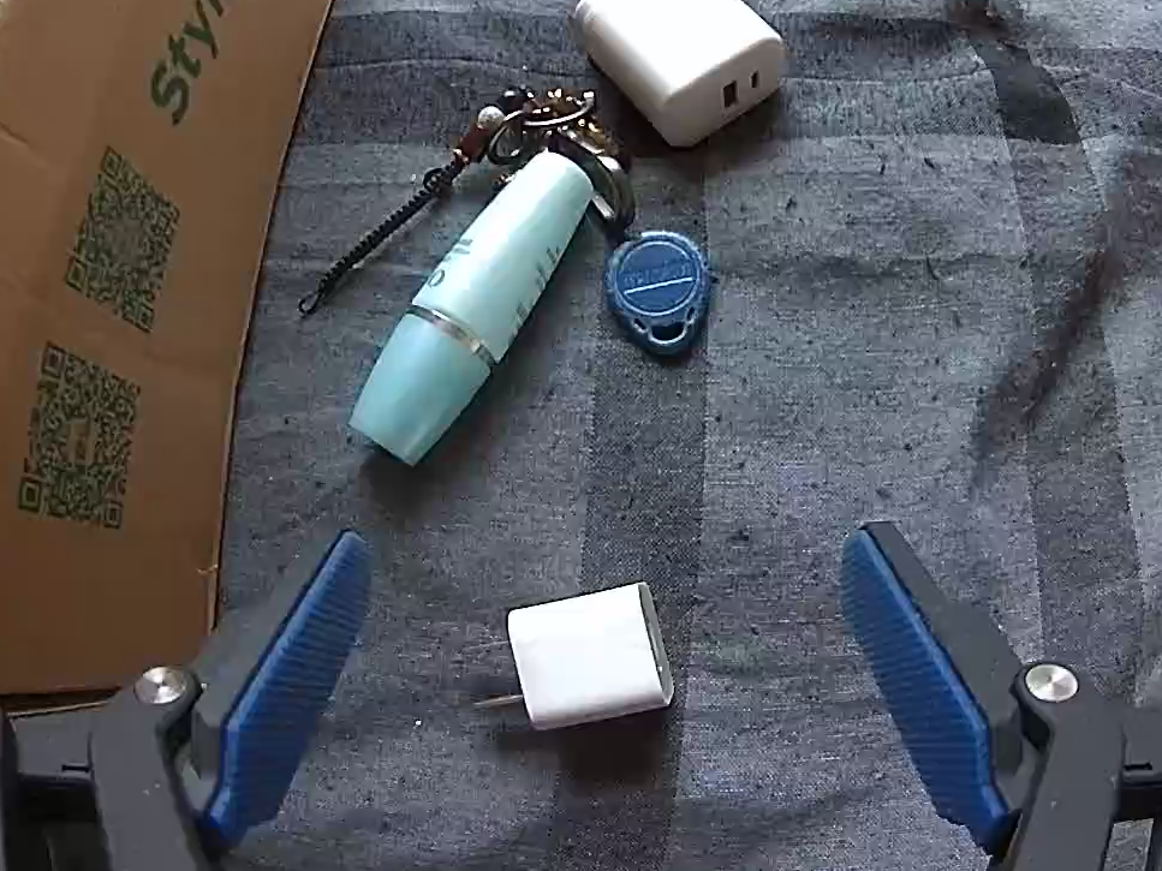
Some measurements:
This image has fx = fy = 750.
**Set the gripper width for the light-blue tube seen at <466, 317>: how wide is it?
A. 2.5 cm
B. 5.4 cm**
A

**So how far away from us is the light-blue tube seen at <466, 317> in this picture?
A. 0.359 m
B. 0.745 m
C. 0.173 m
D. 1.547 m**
C

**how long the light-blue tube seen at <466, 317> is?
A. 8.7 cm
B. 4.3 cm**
A

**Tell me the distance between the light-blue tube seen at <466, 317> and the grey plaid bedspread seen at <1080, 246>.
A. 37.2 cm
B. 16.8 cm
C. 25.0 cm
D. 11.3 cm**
B

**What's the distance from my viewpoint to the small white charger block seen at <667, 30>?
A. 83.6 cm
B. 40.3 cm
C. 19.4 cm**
C

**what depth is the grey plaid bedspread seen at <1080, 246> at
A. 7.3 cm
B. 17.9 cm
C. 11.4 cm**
B

